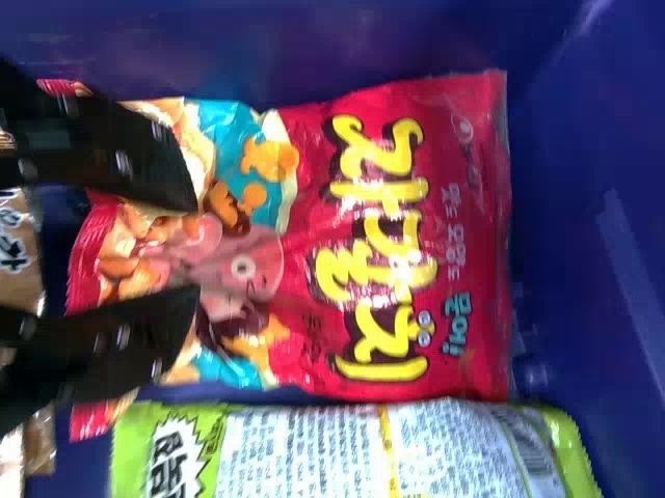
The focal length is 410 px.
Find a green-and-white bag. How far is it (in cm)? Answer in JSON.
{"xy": [354, 452], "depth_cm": 17.8}
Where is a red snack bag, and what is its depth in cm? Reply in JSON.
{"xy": [417, 250], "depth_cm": 19.7}
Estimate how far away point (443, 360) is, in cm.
20.1
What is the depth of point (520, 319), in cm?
24.4
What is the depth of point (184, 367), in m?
0.193
